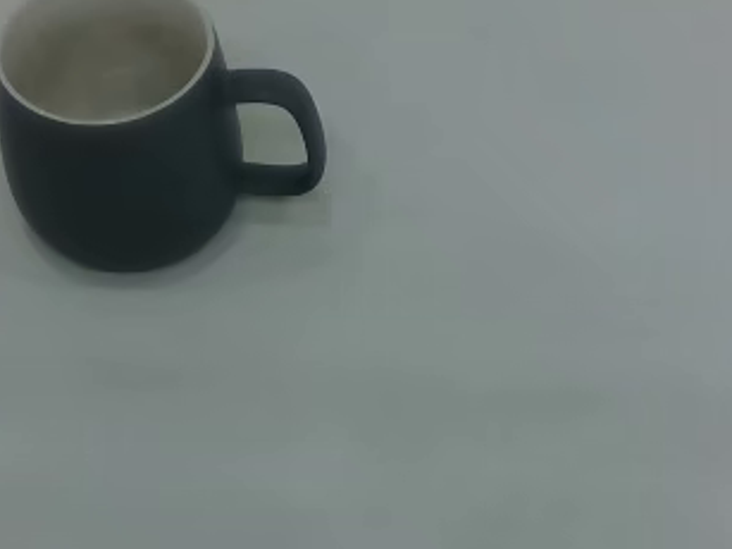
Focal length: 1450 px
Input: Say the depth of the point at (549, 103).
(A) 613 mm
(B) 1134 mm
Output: (A)
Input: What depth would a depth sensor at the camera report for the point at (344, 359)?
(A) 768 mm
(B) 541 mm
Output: (B)
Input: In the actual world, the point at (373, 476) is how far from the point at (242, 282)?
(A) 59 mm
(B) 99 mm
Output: (B)
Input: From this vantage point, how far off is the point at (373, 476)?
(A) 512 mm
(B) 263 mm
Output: (A)
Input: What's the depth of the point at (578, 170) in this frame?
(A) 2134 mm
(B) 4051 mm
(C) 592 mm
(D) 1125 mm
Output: (C)
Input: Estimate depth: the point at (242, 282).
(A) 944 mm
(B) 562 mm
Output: (B)
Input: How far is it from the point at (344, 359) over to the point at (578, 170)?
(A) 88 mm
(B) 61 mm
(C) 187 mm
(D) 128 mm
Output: (D)
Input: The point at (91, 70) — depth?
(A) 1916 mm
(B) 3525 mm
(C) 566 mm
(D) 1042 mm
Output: (C)
